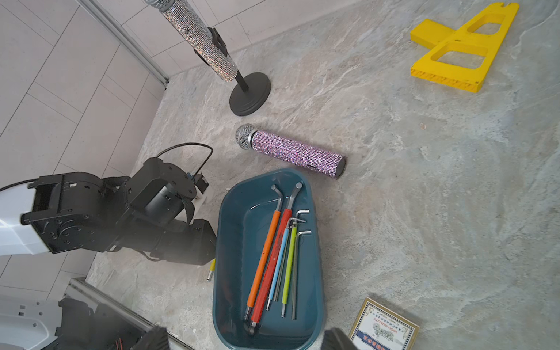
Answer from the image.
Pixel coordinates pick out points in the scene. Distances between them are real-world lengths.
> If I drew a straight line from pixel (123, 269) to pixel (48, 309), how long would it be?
About 21.9 cm apart.
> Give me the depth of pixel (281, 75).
63.9 cm, roughly.
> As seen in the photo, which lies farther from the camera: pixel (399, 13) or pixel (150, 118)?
Pixel (150, 118).
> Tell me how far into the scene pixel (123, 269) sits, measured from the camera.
59.1 cm or so.
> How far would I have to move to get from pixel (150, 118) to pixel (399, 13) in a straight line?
Best guess: 81.2 cm.
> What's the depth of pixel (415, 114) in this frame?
Roughly 44.1 cm from the viewpoint.
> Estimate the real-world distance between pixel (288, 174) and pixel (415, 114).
22.2 cm
